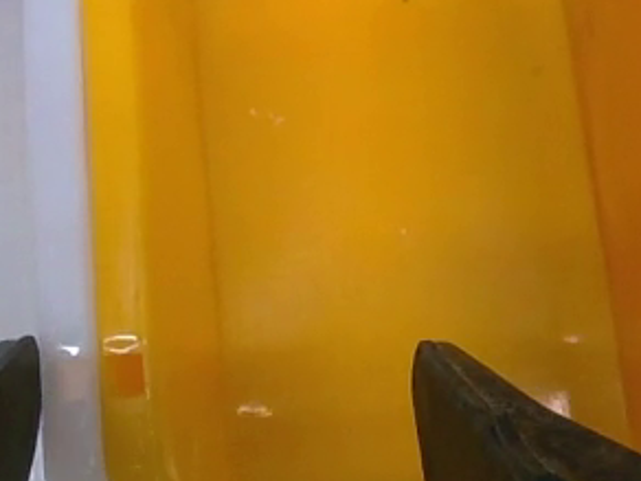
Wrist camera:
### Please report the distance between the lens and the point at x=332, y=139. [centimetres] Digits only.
22.9

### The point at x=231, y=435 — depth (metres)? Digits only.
0.216

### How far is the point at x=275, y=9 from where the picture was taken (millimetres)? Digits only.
236

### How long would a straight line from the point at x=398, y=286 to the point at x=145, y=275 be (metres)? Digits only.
0.089

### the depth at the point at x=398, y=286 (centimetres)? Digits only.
22.2

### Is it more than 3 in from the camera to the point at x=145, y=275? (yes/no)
Yes.

